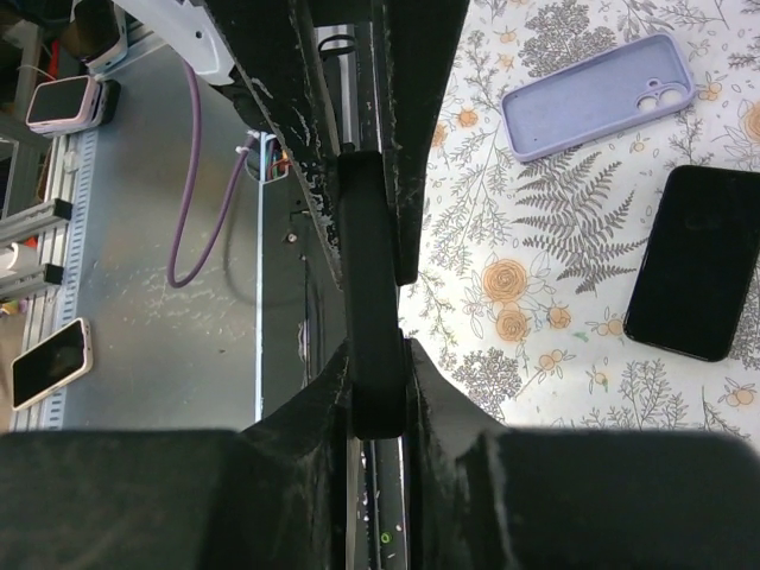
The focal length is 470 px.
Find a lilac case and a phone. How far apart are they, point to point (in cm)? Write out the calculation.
Lilac case: pixel (639, 82), depth ≈ 40.1 cm
Phone: pixel (701, 258), depth ≈ 34.9 cm
Gap in the image plane ≈ 15.8 cm
Depth gap = 40.1 − 34.9 = 5.2 cm
Distance = √(gap in the image plane² + depth gap²) = √(15.8² + 5.2²) = 16.6 cm
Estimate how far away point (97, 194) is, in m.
0.71
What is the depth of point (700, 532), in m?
0.03
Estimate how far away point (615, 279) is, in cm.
37.8
